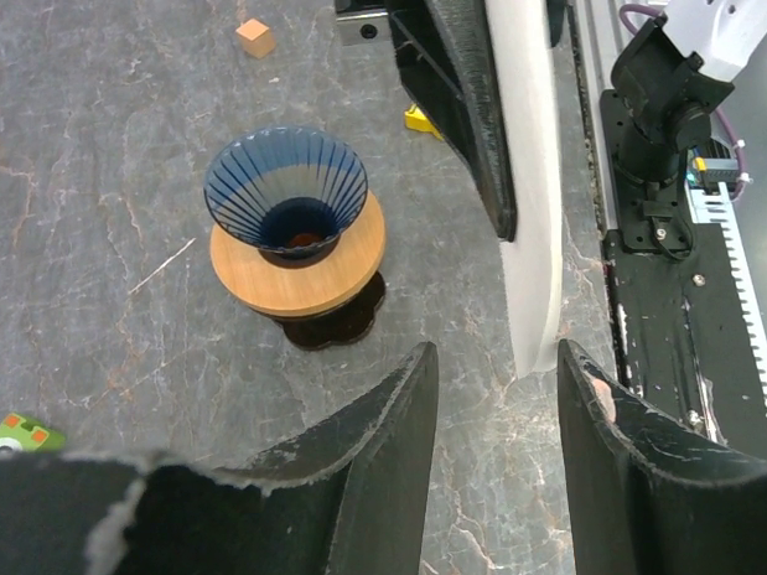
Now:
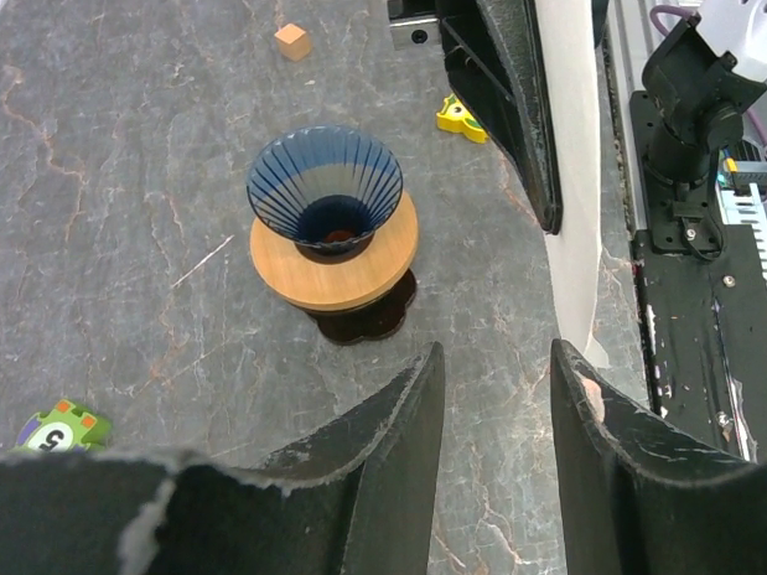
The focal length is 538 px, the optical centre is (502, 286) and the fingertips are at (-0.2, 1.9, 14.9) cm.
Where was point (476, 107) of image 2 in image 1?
[429, 106]
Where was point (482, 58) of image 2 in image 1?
[432, 55]
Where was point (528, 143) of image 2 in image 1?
[479, 144]
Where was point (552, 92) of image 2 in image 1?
[502, 91]
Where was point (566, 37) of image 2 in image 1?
[515, 32]
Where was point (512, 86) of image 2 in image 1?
[461, 84]
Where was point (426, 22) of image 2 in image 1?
[376, 17]
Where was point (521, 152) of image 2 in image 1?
[474, 154]
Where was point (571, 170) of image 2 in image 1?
[523, 174]
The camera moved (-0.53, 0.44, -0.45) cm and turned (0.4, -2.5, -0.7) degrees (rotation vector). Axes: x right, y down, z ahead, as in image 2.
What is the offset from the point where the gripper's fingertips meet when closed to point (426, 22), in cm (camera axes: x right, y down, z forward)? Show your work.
In image 1: (376, 17)
Lens distortion: too large to triangulate
Depth by eye: about 19.8 cm
Right of the camera = (x - centre x) * depth / focal length = (426 - 502) * 19.8 / 538 = -2.8 cm
Down from the camera = (y - centre y) * depth / focal length = (22 - 286) * 19.8 / 538 = -9.7 cm
From the fingertips = (right, down, depth) - fingertips = (-2.8, -9.7, 19.8) - (-0.2, 1.9, 14.9) = (-2.6, -11.6, 4.9) cm
Between the fingers? no
